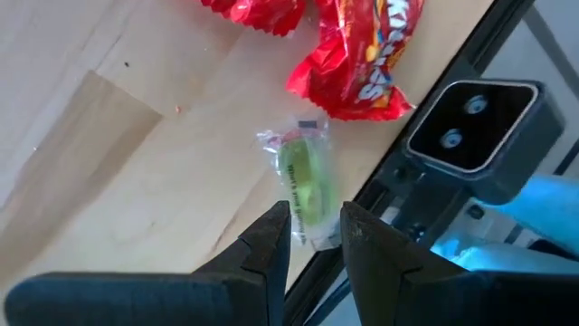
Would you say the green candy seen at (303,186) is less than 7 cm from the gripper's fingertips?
yes
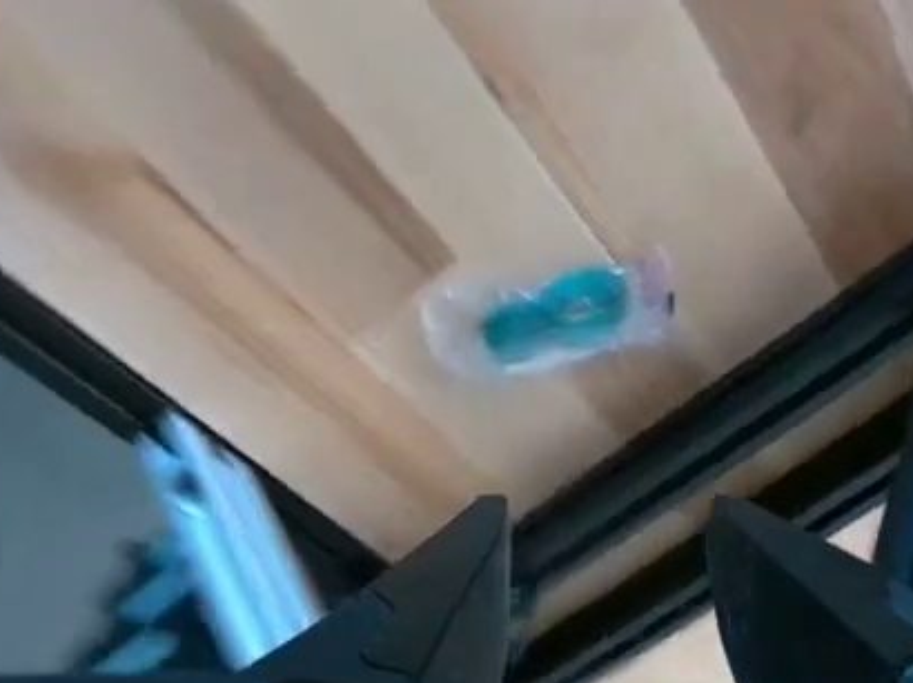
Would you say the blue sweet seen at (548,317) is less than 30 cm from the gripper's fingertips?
yes
